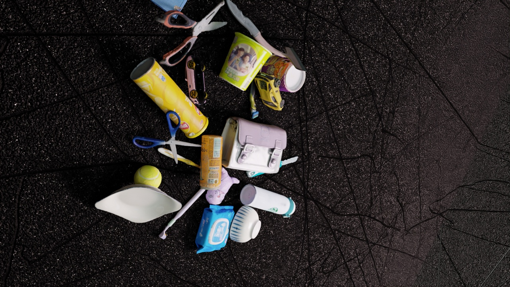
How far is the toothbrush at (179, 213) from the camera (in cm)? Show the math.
Edge pixels: (202, 188), (160, 238)
Real size parallel to the image plane ≈ 18.3 cm
Apparent size = √((202 − 160)² + (238 − 188)²) = 65 px
Focal length ≈ 370 px
Depth = focal length × real size ÷ apparent size = 370 × 18.3 ÷ 65 = 104.2 cm
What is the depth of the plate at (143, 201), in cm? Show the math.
Edge pixels: (95, 204), (181, 206)
Real size parallel to the image plane ≈ 21.1 cm
Apparent size = √((181 − 95)² + (206 − 204)²) = 86 px
Depth = focal length × real size ÷ apparent size = 370 × 21.1 ÷ 86 = 90.8 cm
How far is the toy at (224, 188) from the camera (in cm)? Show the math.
Edge pixels: (232, 177), (210, 204)
Real size parallel to the image plane ≈ 10.3 cm
Apparent size = √((232 − 210)² + (204 − 177)²) = 35 px
Depth = focal length × real size ÷ apparent size = 370 × 10.3 ÷ 35 = 108.9 cm
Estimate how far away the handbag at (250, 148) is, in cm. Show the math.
Edge pixels: (222, 145), (286, 145)
Real size parallel to the image plane ≈ 18.7 cm
Apparent size = 286 − 222 = 64 px
Depth = focal length × real size ÷ apparent size = 370 × 18.7 ÷ 64 = 108.1 cm
